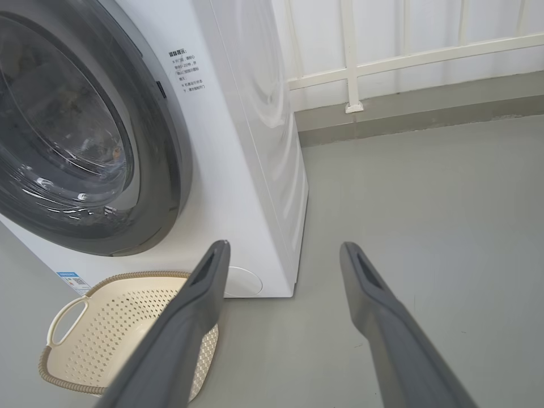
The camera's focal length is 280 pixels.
how far away is the spot at <141, 280> from the camera in this shot
In millimetres, please.
=> 566
Tell me: the spot at <301, 177> or the spot at <192, 122>, which is nearer the camera?
=> spot at <192, 122>
Guess how far the spot at <405, 83> is from the lens. In millimetres, please.
=> 1086
Distance of the spot at <405, 83> relative to the spot at <392, 111>? In millimetres, please.
=> 178
